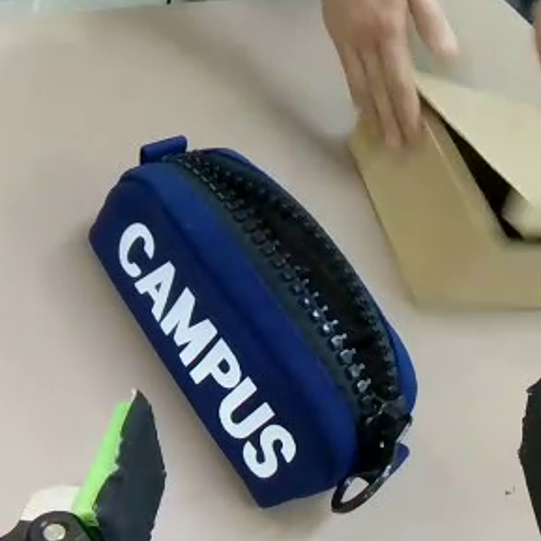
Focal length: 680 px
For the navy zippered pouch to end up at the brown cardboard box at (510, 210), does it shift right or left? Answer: Right.
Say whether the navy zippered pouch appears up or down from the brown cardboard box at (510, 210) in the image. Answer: Down.
